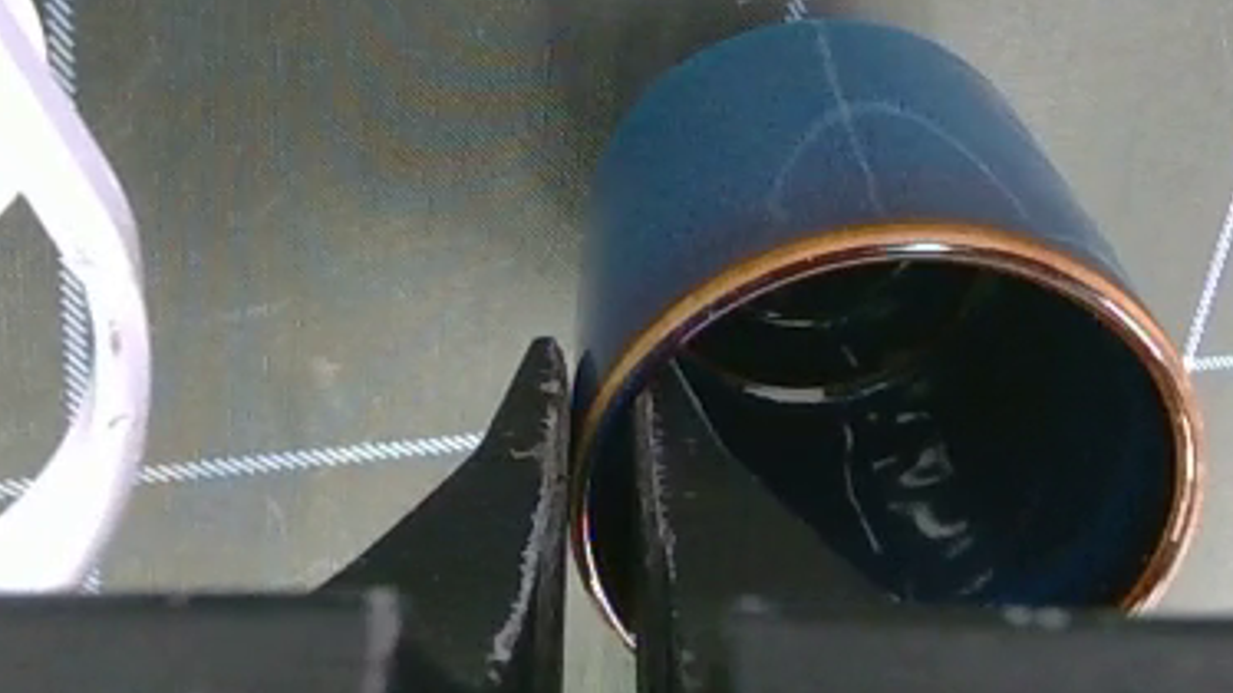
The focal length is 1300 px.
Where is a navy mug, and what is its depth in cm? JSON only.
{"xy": [881, 292], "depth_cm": 18.3}
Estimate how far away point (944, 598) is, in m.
0.150
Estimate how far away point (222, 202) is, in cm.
17.8
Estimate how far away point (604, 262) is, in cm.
14.2
